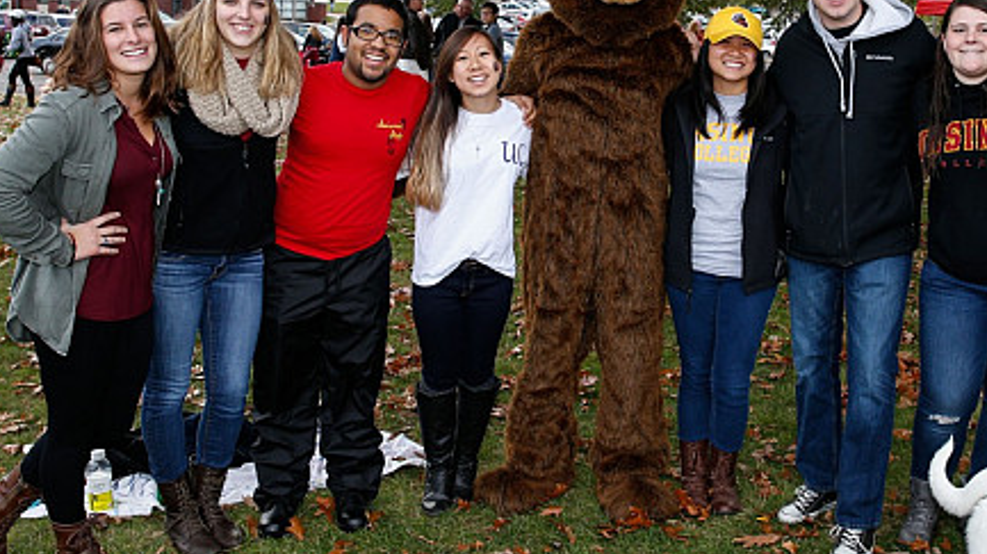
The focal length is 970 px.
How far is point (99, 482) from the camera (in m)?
4.191
